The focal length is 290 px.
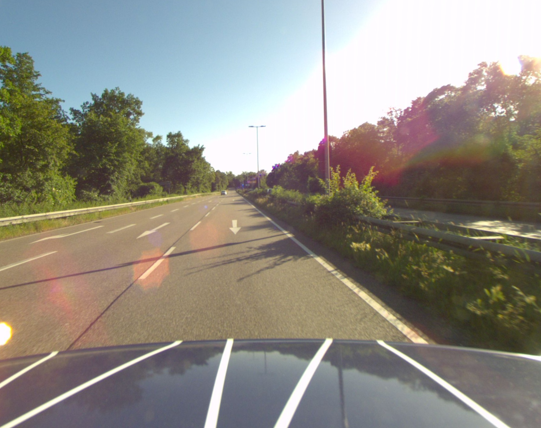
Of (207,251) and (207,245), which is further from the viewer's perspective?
(207,245)

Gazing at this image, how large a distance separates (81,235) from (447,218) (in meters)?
18.3

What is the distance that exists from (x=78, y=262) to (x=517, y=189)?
23.5 meters

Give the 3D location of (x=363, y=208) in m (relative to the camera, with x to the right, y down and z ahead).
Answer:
(2.52, -0.18, 8.73)

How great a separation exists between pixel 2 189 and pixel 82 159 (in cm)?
1118

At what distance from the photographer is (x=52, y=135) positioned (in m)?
17.0

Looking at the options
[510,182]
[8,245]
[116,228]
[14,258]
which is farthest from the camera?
[510,182]

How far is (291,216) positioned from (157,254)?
23.3ft

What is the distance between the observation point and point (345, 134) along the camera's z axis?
49961 mm

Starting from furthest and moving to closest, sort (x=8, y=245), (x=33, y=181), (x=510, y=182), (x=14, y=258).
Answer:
1. (x=510, y=182)
2. (x=33, y=181)
3. (x=8, y=245)
4. (x=14, y=258)

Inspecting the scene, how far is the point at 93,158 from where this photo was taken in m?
25.3

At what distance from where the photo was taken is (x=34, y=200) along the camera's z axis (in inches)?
674

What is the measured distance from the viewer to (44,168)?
1874cm

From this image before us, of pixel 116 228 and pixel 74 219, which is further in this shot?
pixel 74 219

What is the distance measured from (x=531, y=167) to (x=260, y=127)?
92.4 feet

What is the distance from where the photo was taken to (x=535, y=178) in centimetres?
1910

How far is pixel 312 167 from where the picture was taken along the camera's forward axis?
75224mm

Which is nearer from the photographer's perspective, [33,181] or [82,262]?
[82,262]

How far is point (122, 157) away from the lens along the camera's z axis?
2702 cm

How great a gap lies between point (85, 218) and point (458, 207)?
72.4 ft

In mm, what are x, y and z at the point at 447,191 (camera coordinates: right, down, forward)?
(13785, -1929, 25661)

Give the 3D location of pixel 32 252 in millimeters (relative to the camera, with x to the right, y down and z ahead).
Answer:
(-7288, 1199, 8068)

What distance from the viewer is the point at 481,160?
69.8 ft
